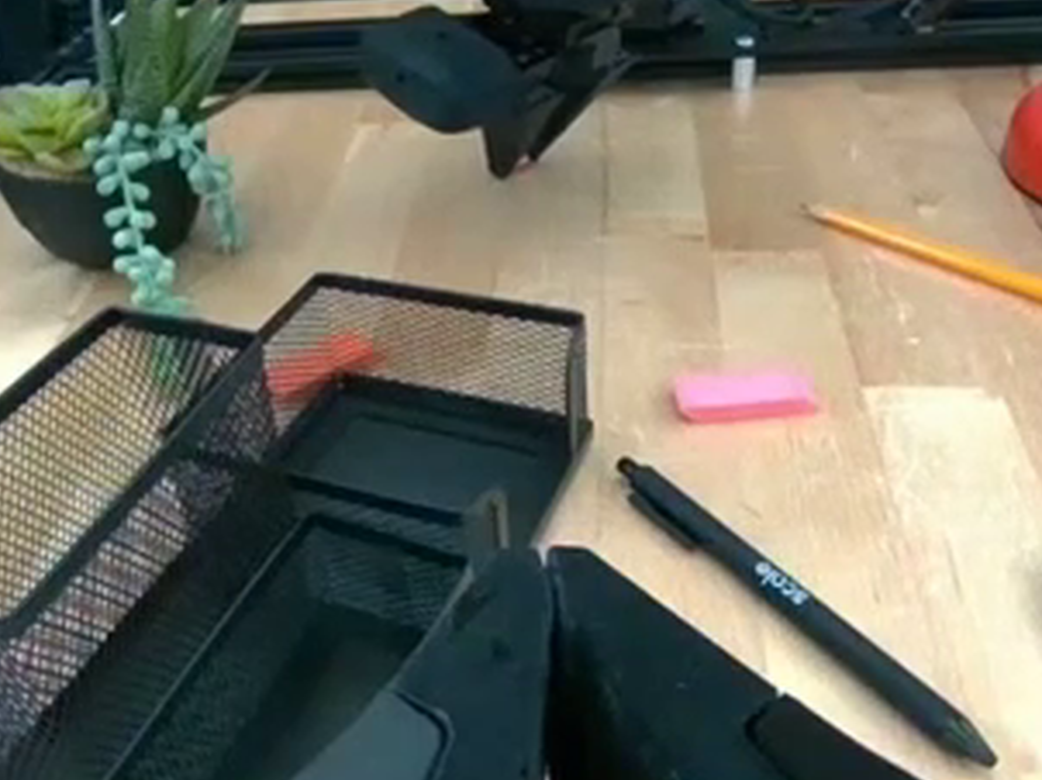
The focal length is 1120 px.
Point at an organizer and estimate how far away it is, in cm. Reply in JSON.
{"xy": [250, 446], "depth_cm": 31.1}
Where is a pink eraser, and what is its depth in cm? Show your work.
Pixel: (771, 395)
Opposite edges: (674, 398), (812, 398)
Size in the image = 812 − 674 = 138 px
True size ≈ 4.8 cm
Depth = focal length × true size ÷ size in the image = 1120 × 4.8 ÷ 138 = 39.0 cm
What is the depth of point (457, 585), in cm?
30.9
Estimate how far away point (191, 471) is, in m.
0.293
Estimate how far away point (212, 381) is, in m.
0.305
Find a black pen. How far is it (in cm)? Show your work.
Pixel: (695, 529)
Opposite edges: (619, 469), (995, 762)
Size in the image = √((995 − 619)² + (762 − 469)²) = 477 px
True size ≈ 14.0 cm
Depth = focal length × true size ÷ size in the image = 1120 × 14.0 ÷ 477 = 32.9 cm
